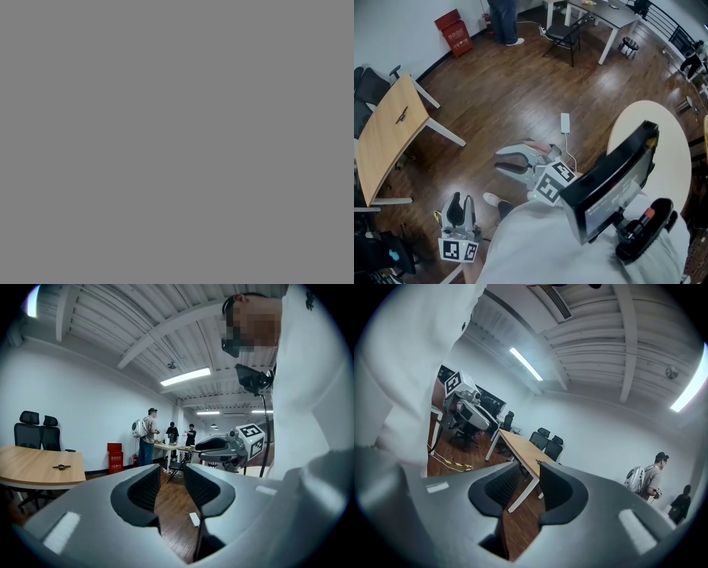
**Check whether the spot at pixel (x=476, y=457) lies at a greater depth than the spot at pixel (x=586, y=385). Return JSON.**
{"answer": false}

**Looking at this photo, what's the depth of the spot at pixel (x=485, y=436)? (Unit: meters) Roughly is fine. Return JSON.**
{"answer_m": 2.1}

**If I'm looking through this camera, how far away is the spot at pixel (x=495, y=462)? (Unit: meters) Roughly is fine. Return JSON.**
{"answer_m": 1.4}

**hey which is further back, the spot at pixel (x=524, y=414) or the spot at pixel (x=561, y=438)
Return JSON.**
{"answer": "spot at pixel (x=524, y=414)"}

**the depth at the spot at pixel (x=554, y=454)? (Unit: meters) Roughly is fine. Return JSON.**
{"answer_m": 1.8}

**I need the actual distance from the spot at pixel (x=554, y=454) to the spot at pixel (x=495, y=462), not the on-screen one. (Unit: meters) Roughly is fine. Return JSON.**
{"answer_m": 1.3}

**how far away is the spot at pixel (x=476, y=457) from the spot at pixel (x=485, y=436)
(Unit: meters) Roughly is fine. Return JSON.**
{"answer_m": 0.9}

